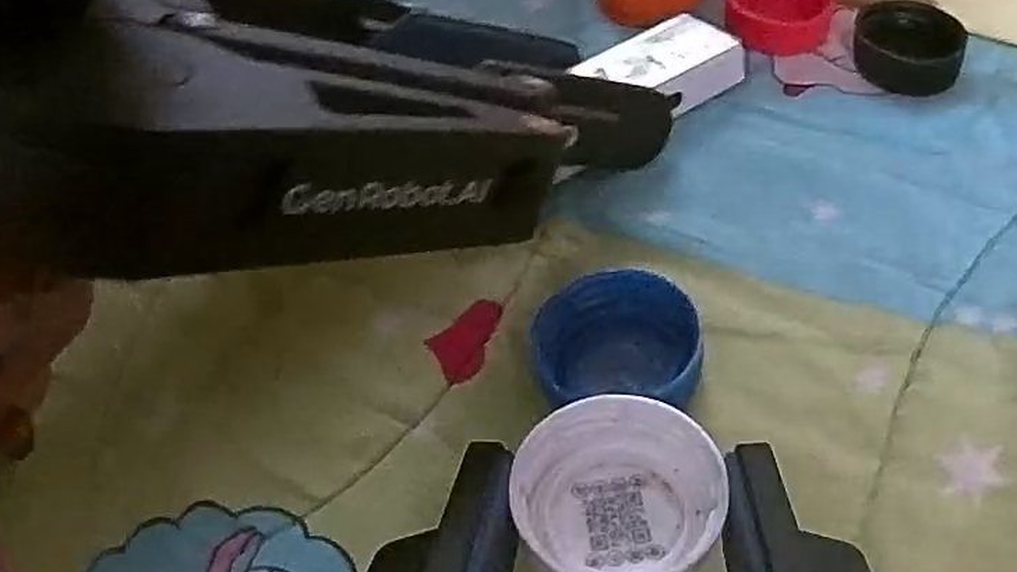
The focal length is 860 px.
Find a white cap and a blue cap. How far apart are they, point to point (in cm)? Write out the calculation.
White cap: pixel (614, 483), depth ≈ 11.9 cm
Blue cap: pixel (614, 332), depth ≈ 16.2 cm
Offset across the image ≈ 1.7 cm
Depth offset = 16.2 - 11.9 = 4.3 cm
Distance = √(offset across the image² + depth offset²) = √(1.7² + 4.3²) = 4.6 cm
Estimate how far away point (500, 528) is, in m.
0.100
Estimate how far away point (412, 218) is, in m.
0.114
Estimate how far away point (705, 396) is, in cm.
15.5
